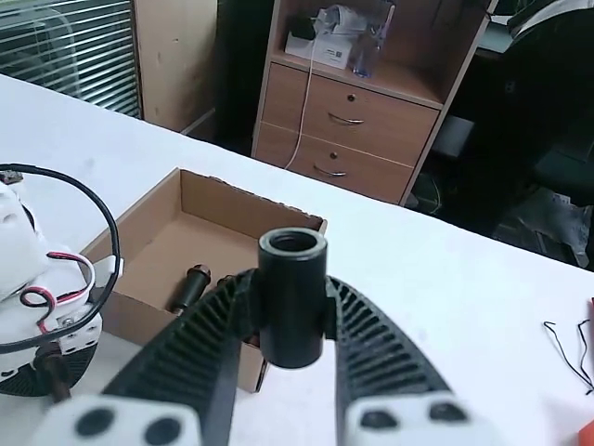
Could you estimate how far the spot at pixel (39, 278) is from the camera, in cm?
19.1
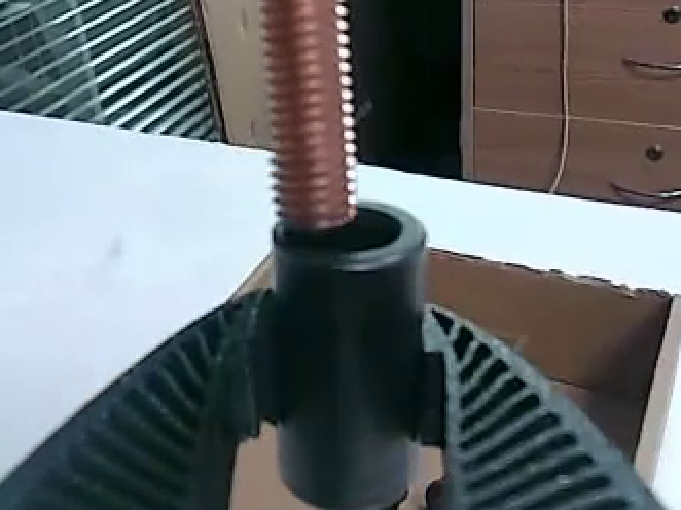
Could you estimate how far the box at (605, 321) is from the camera, in cm?
37.2
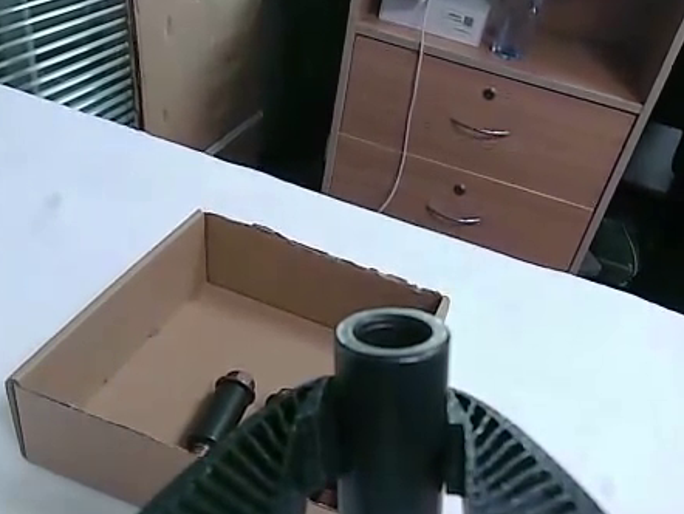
Could you estimate how far the upright sleeve at (392, 378) is from the camera, in cm?
12.6
